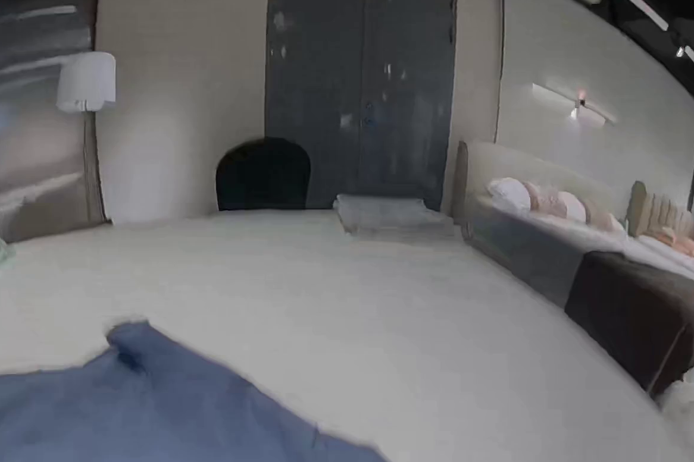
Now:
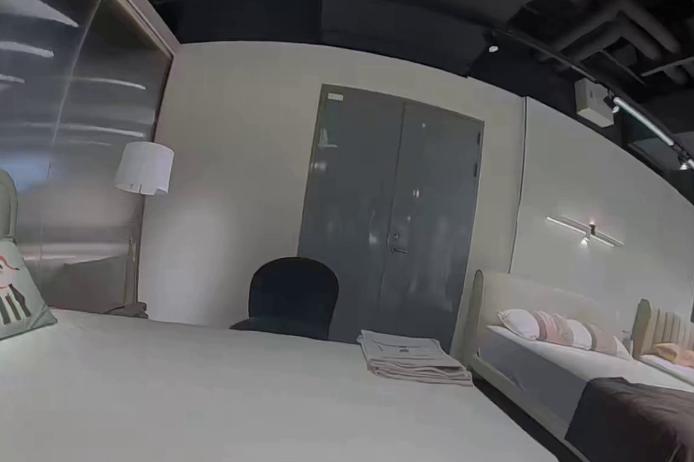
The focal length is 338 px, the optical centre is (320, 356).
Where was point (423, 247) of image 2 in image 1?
[400, 118]
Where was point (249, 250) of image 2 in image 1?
[211, 142]
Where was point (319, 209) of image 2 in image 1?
[282, 91]
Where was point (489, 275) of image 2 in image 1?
[473, 145]
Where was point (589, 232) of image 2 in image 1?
[579, 104]
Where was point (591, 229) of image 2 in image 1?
[580, 101]
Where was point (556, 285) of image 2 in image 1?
[546, 157]
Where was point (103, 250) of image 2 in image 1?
[60, 182]
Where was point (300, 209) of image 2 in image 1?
[262, 93]
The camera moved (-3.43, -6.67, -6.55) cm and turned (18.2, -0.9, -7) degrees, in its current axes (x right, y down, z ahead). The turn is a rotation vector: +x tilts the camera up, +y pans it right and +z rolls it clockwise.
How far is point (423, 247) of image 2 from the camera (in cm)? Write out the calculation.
Match in image 1: (400, 118)
Lens distortion: too large to triangulate
Estimated depth: about 263.3 cm
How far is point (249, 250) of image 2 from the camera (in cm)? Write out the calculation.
Match in image 1: (211, 142)
Lens distortion: too large to triangulate
Estimated depth: about 257.0 cm
